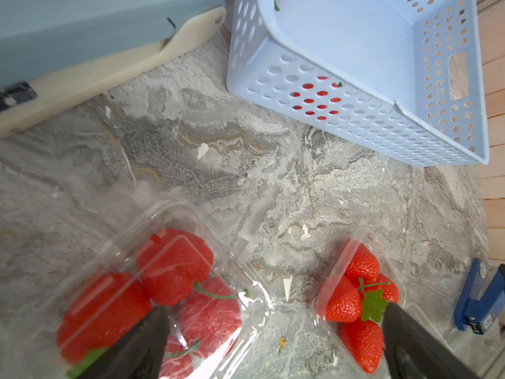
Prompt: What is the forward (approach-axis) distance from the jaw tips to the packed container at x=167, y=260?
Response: Roughly 3.0 cm

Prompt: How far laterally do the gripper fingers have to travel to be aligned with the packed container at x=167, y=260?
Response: 5.7 cm left

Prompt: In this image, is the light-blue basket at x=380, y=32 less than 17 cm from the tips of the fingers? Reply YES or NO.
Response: NO

